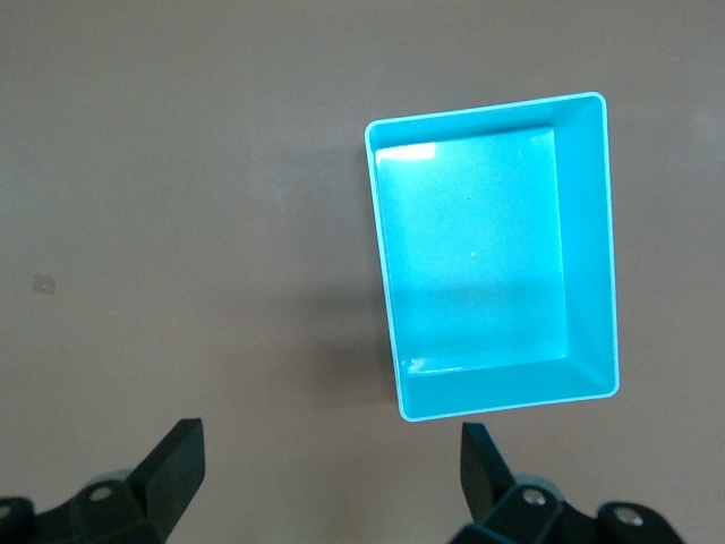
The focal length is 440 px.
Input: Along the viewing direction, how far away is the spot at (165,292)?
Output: Its depth is about 562mm.
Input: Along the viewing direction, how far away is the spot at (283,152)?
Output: Its depth is about 537mm.
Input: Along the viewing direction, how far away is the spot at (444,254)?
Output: Its depth is about 555mm.
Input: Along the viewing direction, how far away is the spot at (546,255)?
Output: Its depth is about 555mm.
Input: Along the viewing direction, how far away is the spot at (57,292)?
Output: Its depth is about 563mm.
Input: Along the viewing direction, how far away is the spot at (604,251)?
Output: Its depth is about 468mm.
